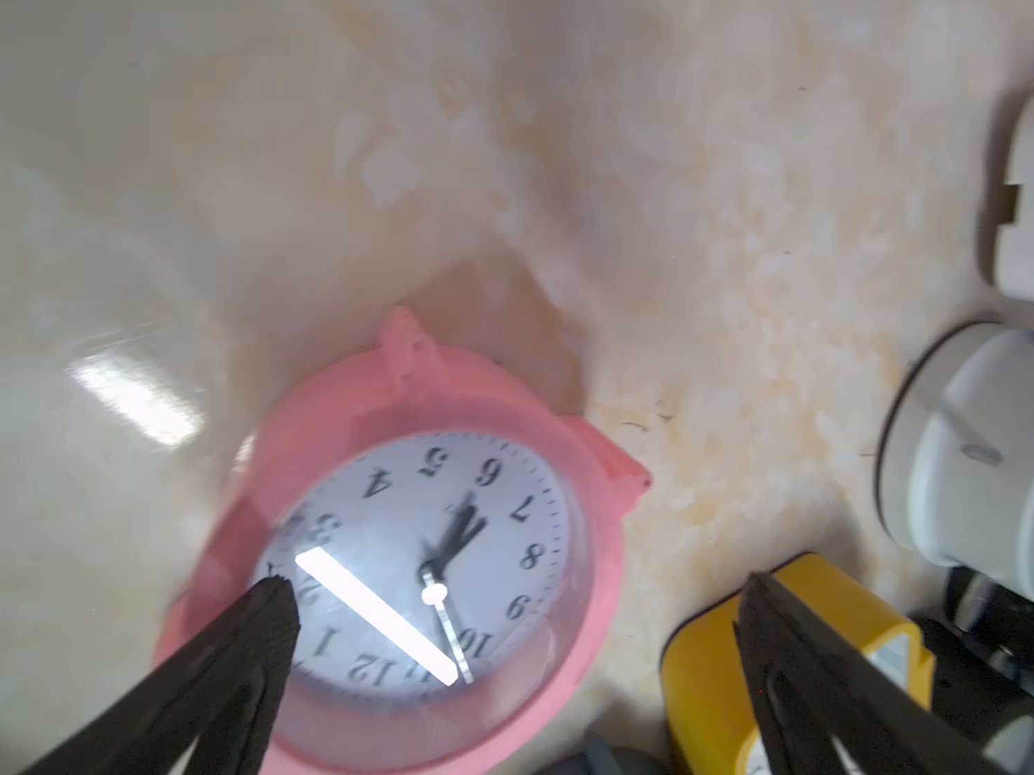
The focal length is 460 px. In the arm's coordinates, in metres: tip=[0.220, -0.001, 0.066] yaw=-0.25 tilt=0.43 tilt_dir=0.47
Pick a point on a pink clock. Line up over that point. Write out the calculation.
Pink clock: at (436, 564)
Spot straight below the gripper: (476, 533)
Gap right in the image: about -0.011 m
Gap up in the image: about -0.006 m
Image right, in the arm's axes = (cos(yaw), sin(yaw)) = (cos(-0.25), sin(-0.25)) = (0.969, -0.247)
Image up, in the arm's axes = (-sin(yaw), cos(yaw)) = (0.247, 0.969)
Move = gap right * image right + gap up * image up = -0.011 * (0.969, -0.247) + (-0.006) * (0.247, 0.969) = (-0.012, -0.003) m
New position = tip + move = (0.220, -0.001) + (-0.012, -0.003) = (0.208, -0.004) m
Length of the move = sqrt((-0.012)^2 + (-0.003)^2) = 0.012 m
Lined up before moving (within 0.02 m)? 0.012 < 0.02, so yes
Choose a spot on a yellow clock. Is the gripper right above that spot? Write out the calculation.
Yellow clock: at (701, 678)
Spot straight below the gripper: (476, 533)
Gap right in the image: about 0.091 m
Gap up in the image: about -0.086 m
Image right, in the arm's axes = (cos(yaw), sin(yaw)) = (cos(-0.25), sin(-0.25)) = (0.969, -0.247)
Image up, in the arm's axes = (-sin(yaw), cos(yaw)) = (0.247, 0.969)
Move = gap right * image right + gap up * image up = 0.091 * (0.969, -0.247) + (-0.086) * (0.247, 0.969) = (0.067, -0.106) m
New position = tip + move = (0.220, -0.001) + (0.067, -0.106) = (0.287, -0.107) m
Length of the move = sqrt(0.067^2 + (-0.106)^2) = 0.125 m
Lined up (within 0.02 m)? 0.125 >= 0.02, so no
